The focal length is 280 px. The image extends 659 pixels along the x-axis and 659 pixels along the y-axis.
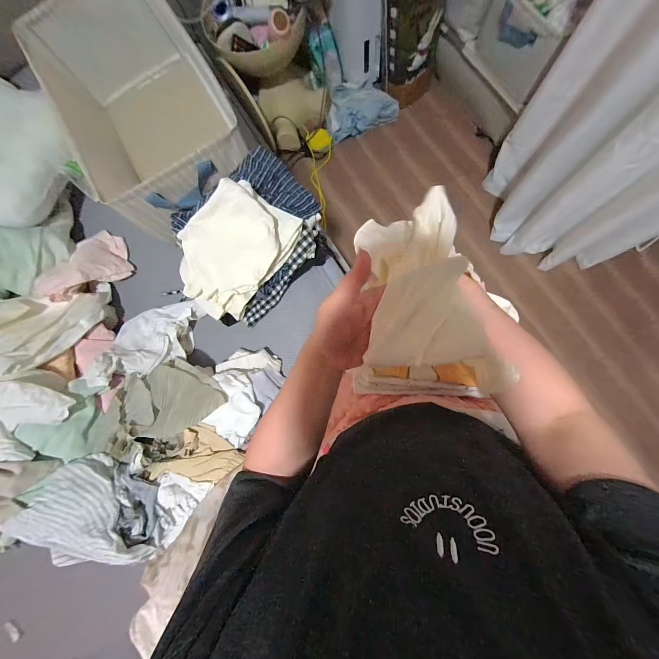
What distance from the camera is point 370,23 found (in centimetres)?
103.6

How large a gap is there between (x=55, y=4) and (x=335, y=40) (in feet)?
2.928

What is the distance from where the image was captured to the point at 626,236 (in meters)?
0.848

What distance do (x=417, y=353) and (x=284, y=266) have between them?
1.351 ft

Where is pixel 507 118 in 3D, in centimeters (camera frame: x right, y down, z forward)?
(65.7, -77.8, 104.1)

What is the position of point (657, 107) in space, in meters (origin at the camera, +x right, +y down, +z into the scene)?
(0.615, -0.417, 0.529)

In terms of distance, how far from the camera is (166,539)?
0.508 m

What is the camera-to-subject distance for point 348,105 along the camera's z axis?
1.190 metres

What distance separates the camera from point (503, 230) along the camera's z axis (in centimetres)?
105.6

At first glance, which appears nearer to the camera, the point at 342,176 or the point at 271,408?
the point at 271,408

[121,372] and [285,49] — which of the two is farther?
[285,49]

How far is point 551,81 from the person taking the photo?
0.719 meters

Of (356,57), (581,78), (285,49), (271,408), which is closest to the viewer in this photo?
(271,408)

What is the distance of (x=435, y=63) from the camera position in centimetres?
105.3

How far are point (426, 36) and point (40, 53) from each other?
43.14 inches

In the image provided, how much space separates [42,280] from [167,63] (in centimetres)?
62.8

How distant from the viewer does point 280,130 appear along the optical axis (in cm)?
124.2

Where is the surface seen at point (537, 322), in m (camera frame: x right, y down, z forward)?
(0.794, -0.027, 1.076)

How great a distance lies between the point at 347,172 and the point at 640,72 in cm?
86.4

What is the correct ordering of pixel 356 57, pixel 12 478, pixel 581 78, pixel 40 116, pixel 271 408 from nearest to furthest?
1. pixel 271 408
2. pixel 12 478
3. pixel 581 78
4. pixel 40 116
5. pixel 356 57

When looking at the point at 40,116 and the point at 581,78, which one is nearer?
the point at 581,78

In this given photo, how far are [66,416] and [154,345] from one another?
0.190 m

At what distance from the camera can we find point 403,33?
0.975 m
